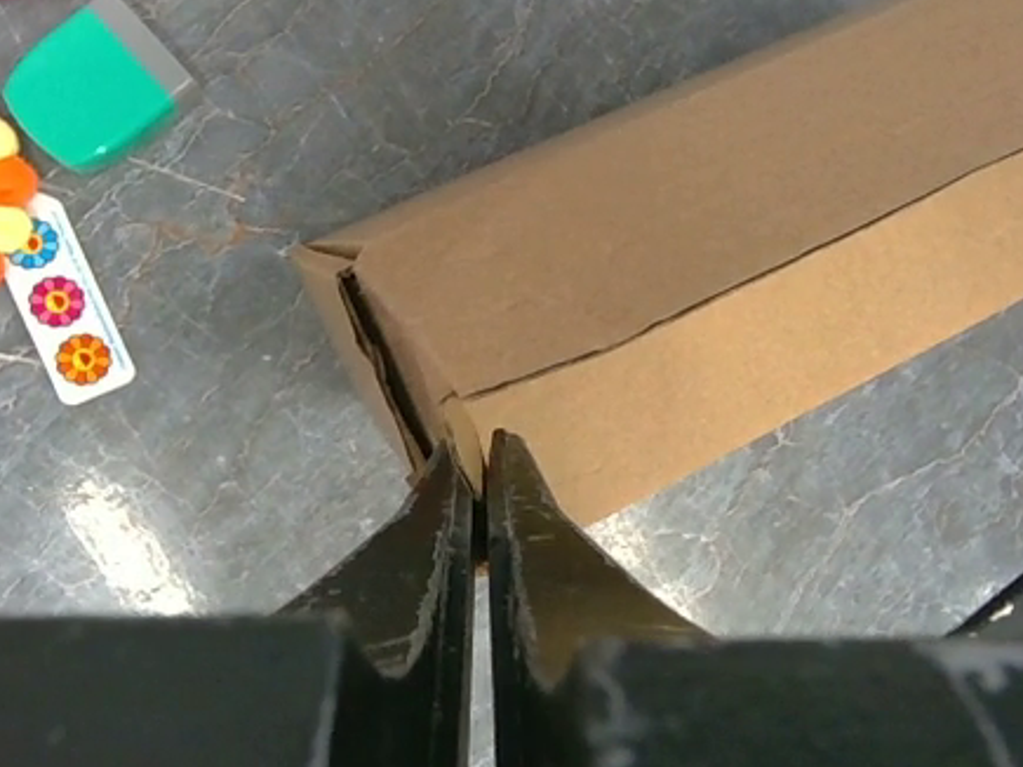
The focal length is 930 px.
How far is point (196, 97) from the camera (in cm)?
32.6
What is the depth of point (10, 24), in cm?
31.2
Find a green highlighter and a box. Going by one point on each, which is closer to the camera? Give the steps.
Green highlighter: at (99, 85), depth ~ 30.0 cm
Box: at (664, 281), depth ~ 16.1 cm
Compare the depths: 16.1 < 30.0
Closer: box
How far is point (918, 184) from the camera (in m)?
0.169
